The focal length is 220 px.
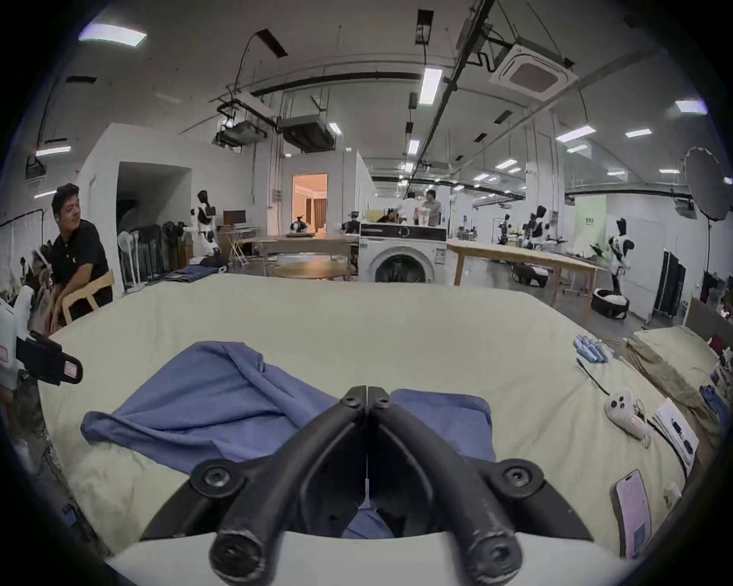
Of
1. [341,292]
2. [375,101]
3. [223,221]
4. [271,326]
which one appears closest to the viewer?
[271,326]

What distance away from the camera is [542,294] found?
2951mm

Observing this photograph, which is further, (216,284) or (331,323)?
(216,284)

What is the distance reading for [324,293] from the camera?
0.832 metres

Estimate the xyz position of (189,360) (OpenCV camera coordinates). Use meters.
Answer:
(-0.353, 0.134, 0.326)

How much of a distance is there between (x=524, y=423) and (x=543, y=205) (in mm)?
6918

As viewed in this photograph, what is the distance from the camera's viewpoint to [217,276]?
1020mm

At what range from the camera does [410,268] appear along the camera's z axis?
4.769ft

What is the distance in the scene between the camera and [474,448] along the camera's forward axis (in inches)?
8.05

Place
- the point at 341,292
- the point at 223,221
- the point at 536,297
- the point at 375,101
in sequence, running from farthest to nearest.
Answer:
the point at 375,101 → the point at 223,221 → the point at 536,297 → the point at 341,292

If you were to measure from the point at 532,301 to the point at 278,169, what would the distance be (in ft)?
22.722

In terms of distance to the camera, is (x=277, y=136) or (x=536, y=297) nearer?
(x=536, y=297)

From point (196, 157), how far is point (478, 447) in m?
6.058

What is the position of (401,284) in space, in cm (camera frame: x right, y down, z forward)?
(16.5, -4.2, 100.1)

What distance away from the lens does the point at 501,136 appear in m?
4.824

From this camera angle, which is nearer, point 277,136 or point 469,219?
point 277,136

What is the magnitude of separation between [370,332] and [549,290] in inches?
168.70

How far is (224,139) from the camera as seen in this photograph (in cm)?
395.2

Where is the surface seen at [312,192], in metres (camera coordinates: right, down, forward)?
(-1.727, -3.244, 6.417)

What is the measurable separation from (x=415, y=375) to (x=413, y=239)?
43.99 inches

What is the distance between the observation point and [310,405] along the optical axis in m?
0.283

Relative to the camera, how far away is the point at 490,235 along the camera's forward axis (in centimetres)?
631.5

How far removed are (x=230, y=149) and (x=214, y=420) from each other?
723.6cm
